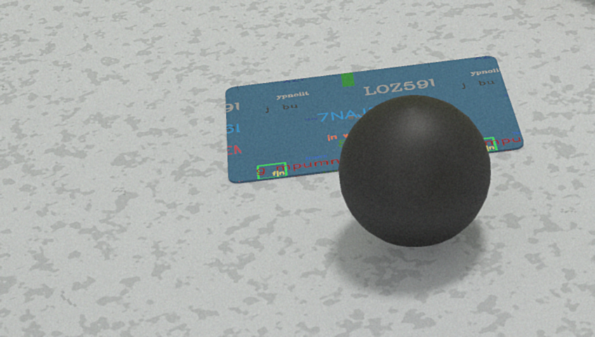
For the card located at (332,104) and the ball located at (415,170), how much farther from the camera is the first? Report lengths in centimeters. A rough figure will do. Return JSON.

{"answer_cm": 9}

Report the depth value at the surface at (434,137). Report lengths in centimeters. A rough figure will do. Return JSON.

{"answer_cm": 38}

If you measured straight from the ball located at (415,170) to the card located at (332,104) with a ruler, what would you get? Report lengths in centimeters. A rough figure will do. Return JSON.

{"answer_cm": 9}

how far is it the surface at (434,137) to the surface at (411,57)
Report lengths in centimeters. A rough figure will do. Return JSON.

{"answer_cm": 11}

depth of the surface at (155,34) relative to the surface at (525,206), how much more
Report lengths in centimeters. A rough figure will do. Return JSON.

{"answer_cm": 11}

